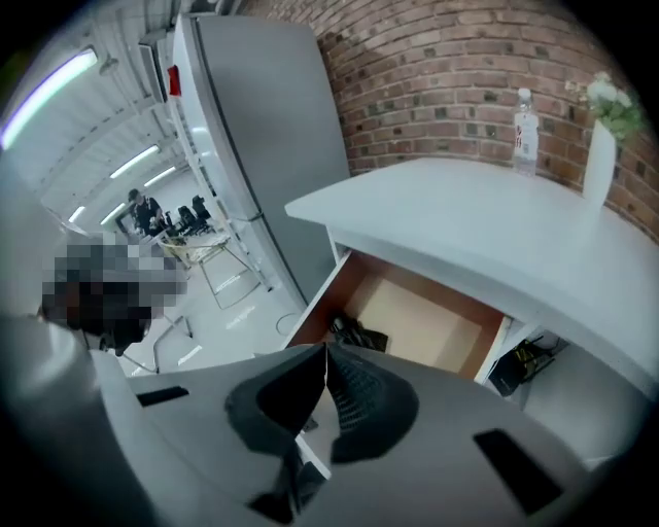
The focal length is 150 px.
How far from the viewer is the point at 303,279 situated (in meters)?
0.716

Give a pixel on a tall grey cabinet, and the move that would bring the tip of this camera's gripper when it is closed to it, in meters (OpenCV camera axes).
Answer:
[269,135], offset (-0.190, -0.488, 0.291)

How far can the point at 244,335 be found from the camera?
925 mm

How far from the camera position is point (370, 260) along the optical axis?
0.335 m

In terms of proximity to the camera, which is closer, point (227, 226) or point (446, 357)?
point (446, 357)

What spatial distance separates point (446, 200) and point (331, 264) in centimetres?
69.2

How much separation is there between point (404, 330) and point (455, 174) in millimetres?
328

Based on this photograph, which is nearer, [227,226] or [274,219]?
[274,219]

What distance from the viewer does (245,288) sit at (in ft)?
4.217

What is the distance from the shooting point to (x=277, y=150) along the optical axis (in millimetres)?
438

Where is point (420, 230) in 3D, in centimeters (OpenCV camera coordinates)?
(7.1, -3.0, 11.0)

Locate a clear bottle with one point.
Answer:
(525, 118)

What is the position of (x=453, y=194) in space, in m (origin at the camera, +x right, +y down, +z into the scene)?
(0.155, -0.094, 0.154)

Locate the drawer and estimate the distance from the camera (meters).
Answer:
(422,310), 0.277 meters

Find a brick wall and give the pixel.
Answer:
(453, 73)

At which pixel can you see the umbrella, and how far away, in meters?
[357,335], 0.283 meters

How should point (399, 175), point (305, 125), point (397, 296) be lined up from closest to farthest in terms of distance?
point (399, 175) → point (397, 296) → point (305, 125)

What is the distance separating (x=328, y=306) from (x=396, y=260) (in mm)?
189

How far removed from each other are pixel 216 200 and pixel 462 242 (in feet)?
3.482

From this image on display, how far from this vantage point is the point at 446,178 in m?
0.211

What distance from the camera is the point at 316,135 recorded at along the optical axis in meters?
0.507

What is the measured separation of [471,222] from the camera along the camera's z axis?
0.335 feet
